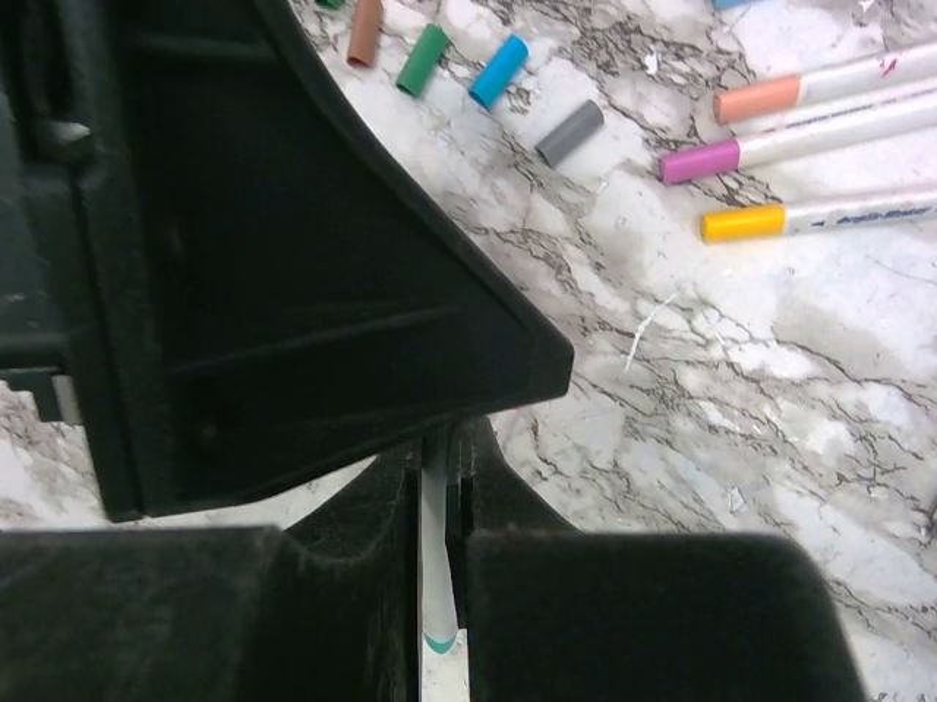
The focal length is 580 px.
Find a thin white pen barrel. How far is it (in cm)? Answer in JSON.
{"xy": [915, 113], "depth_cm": 22.1}
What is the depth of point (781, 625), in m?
0.03
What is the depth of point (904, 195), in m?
0.22
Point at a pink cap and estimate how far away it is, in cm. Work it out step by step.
Position in the image: (718, 157)
Opposite edges: (661, 170), (740, 152)
Span in pixels = √((740 − 661)² + (170 − 152)²) = 81 px
Actual span ≈ 3.1 cm
Depth = focal length × actual span ÷ span in pixels = 580 × 3.1 ÷ 81 = 22.2 cm
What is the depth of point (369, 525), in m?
0.08
